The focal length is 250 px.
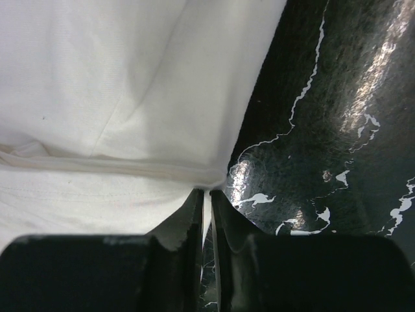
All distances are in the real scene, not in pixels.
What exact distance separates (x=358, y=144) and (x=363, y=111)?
0.060ft

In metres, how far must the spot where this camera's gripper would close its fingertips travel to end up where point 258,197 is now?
0.03

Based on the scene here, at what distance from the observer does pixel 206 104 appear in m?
0.12

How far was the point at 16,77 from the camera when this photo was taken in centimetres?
11.8

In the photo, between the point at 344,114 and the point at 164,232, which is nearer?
the point at 164,232

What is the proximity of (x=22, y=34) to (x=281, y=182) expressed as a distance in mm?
139

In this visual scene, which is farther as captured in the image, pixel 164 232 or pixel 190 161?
pixel 190 161

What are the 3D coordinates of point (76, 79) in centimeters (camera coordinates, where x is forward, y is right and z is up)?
(11.5, -6.1, 3.6)

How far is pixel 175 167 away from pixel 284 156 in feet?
0.19

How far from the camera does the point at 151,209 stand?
16.5 cm

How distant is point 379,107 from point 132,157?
4.75 inches

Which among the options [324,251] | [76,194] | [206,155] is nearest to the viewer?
[324,251]

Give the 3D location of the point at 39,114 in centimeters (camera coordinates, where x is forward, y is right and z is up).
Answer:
(13.0, -8.9, 2.3)

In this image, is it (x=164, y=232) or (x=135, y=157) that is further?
(x=135, y=157)

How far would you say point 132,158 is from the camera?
142 mm

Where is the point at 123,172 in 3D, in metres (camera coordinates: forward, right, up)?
(0.148, -0.050, -0.008)

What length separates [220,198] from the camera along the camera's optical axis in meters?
0.12

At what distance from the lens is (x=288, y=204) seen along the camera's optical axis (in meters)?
0.15

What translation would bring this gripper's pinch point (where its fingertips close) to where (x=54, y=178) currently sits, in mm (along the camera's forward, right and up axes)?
(8, -95, 7)

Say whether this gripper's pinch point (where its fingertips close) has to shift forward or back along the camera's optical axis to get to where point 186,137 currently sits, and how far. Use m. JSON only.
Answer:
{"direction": "back", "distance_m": 0.019}

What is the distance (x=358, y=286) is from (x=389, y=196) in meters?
0.13

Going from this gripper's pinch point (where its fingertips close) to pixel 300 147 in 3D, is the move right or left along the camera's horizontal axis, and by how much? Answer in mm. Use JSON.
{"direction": "right", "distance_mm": 45}

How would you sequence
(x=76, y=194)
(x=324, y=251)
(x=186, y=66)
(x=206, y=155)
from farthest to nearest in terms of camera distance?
(x=76, y=194)
(x=206, y=155)
(x=186, y=66)
(x=324, y=251)

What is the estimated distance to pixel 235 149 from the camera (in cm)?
13.0

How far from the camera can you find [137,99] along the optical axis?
11.8 cm

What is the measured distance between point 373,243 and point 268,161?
3.89 inches

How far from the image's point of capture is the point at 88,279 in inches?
1.22
